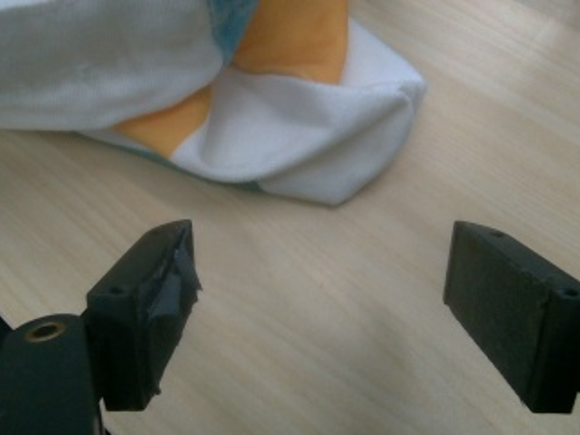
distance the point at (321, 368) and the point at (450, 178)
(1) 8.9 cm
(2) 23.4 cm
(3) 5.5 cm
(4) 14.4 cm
(1)
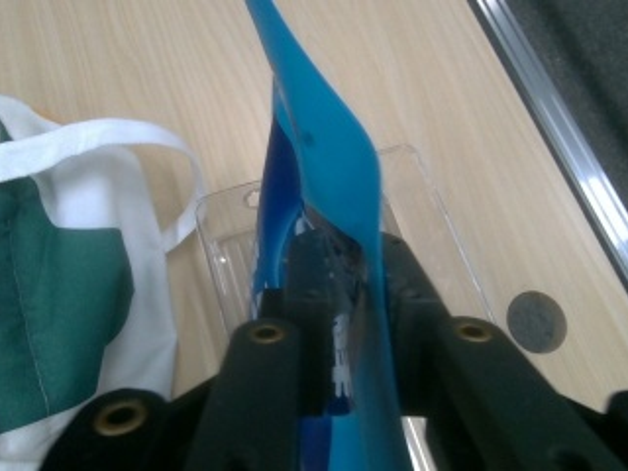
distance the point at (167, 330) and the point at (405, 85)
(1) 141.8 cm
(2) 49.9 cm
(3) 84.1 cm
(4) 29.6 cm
(4)
